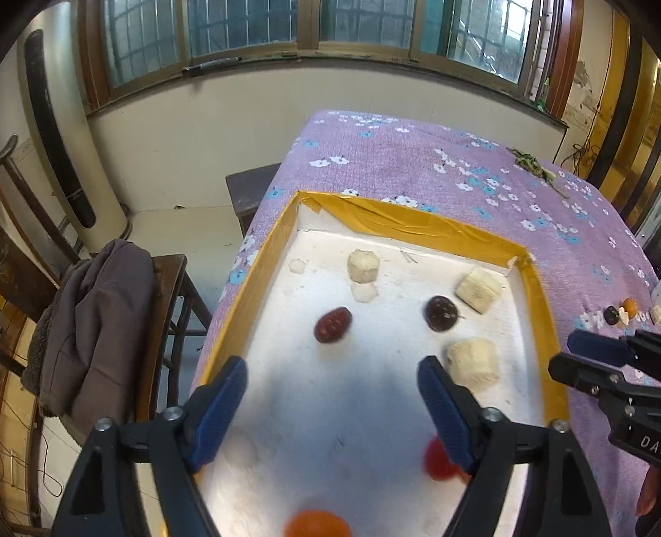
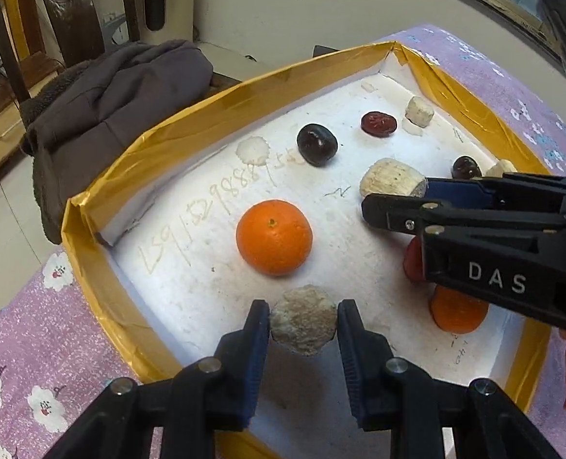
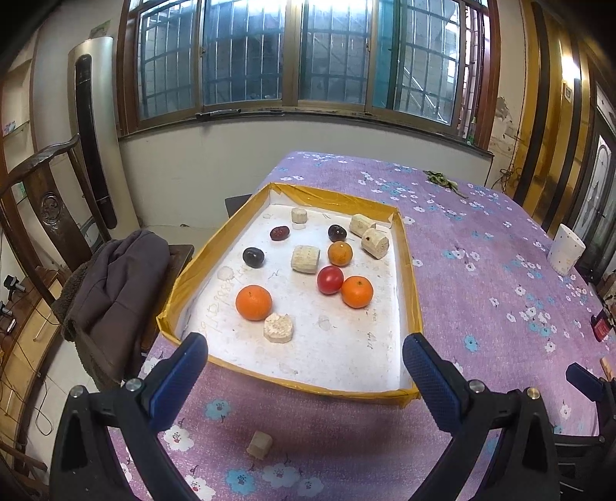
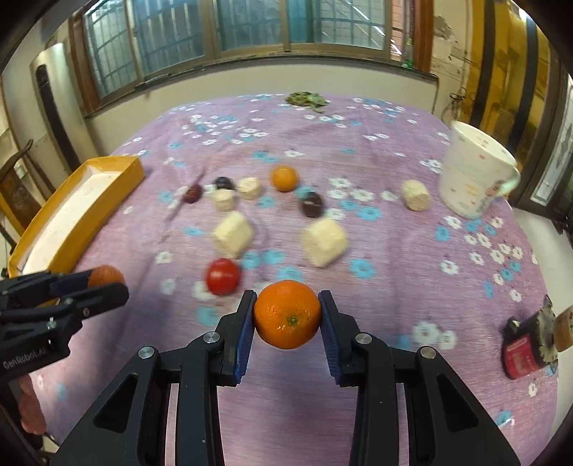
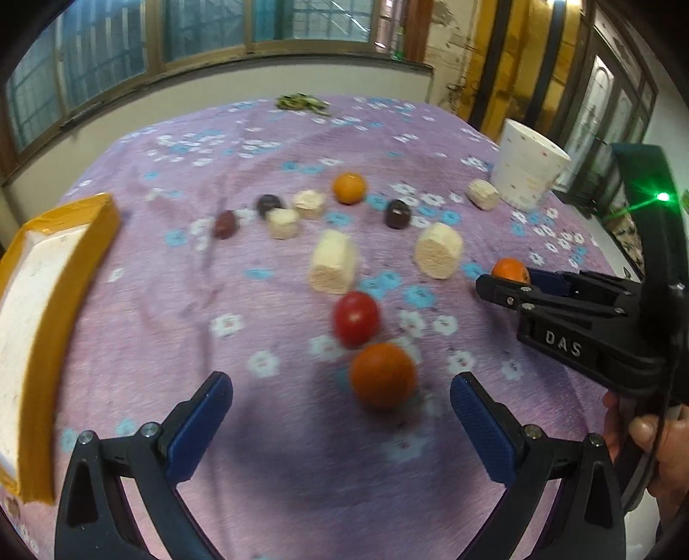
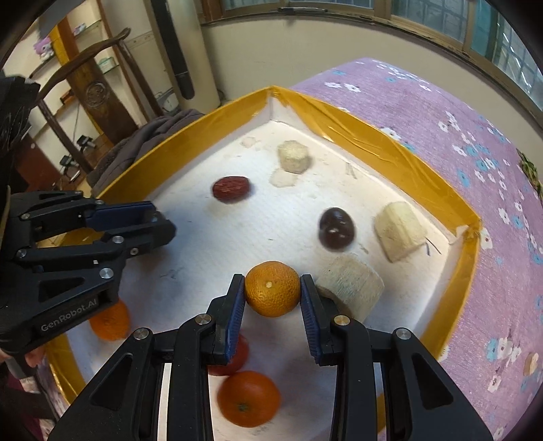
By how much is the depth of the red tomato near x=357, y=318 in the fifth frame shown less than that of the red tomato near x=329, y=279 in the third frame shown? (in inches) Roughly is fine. 4 inches
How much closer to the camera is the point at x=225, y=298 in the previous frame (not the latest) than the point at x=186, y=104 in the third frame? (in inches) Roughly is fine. 43 inches
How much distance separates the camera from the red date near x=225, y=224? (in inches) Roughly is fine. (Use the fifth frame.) 8 inches
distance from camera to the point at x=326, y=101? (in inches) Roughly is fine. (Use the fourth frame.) 20 inches
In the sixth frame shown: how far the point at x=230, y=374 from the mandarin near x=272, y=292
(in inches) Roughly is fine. 2 inches
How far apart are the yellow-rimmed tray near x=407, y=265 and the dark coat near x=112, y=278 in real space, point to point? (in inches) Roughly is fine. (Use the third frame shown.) 28 inches
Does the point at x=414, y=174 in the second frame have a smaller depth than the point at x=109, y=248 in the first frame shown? yep
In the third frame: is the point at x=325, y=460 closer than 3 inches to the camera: nope
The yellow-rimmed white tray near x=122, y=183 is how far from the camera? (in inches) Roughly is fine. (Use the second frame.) 5 inches
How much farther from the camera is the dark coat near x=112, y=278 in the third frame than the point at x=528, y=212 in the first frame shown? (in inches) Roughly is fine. 7 inches
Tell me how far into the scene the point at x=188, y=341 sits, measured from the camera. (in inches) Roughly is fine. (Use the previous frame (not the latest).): 6 inches
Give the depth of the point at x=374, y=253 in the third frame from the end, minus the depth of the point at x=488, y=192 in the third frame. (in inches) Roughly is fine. -18 inches
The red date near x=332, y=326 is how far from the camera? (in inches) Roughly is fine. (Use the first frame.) 7 inches
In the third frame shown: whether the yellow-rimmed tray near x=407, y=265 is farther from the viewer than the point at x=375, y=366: yep
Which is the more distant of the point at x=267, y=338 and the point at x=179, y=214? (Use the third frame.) the point at x=179, y=214
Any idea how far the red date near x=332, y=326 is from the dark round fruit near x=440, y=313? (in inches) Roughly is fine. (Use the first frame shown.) 3 inches
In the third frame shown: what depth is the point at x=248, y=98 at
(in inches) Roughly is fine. 51 inches
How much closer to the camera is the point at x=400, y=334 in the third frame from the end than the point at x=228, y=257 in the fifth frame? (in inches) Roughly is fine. 2 inches
